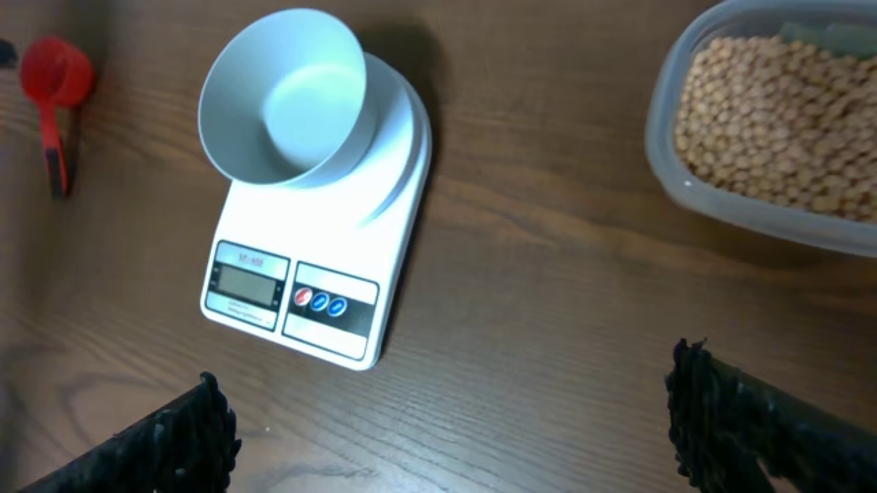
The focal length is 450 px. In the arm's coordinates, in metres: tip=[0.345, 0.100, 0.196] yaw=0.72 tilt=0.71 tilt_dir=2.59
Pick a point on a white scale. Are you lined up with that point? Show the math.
White scale: at (309, 241)
Going straight down, the gripper lands at: (512, 373)
Offset right in the picture ≈ -0.139 m
Offset up in the picture ≈ 0.090 m
Picture right, in the arm's axes = (cos(yaw), sin(yaw)) = (cos(0.72), sin(0.72)) = (0.752, 0.659)
Picture up, in the arm's axes = (-sin(yaw), cos(yaw)) = (-0.659, 0.752)
Move = offset right × picture right + offset up × picture up = -0.139 × (0.752, 0.659) + 0.090 × (-0.659, 0.752) = (-0.164, -0.024) m
Target = tip + move = (0.345, 0.100) + (-0.164, -0.024) = (0.181, 0.076) m
Length of the move = √((-0.164)² + (-0.024)²) = 0.166 m
Lined up (within 0.02 m)? 0.166 ≥ 0.02, so no
